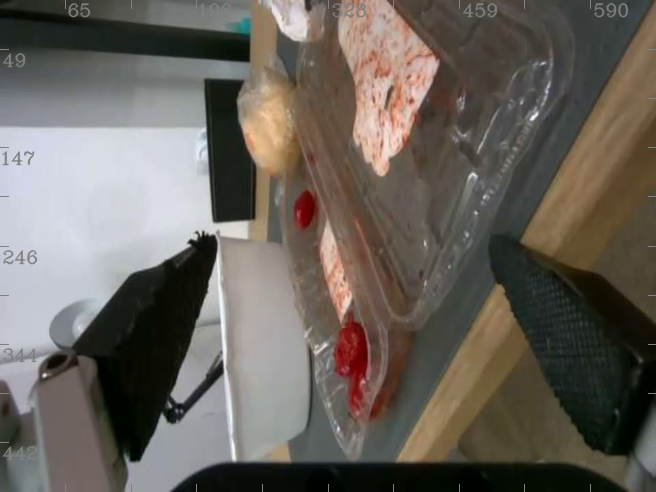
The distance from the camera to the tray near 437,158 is 165 mm.
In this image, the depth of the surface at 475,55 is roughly 140 mm.
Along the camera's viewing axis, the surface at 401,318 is 189 mm out.
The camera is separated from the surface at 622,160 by 95 mm.
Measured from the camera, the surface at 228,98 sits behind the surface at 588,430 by 621 mm.
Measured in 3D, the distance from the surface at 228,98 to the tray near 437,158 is 631 mm.
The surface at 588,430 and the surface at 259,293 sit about 324 mm from each other.
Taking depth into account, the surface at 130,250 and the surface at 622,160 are 977 mm apart.
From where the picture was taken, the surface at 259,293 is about 372 mm away.
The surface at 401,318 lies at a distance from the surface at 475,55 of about 106 mm.
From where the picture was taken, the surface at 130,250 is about 862 mm away.
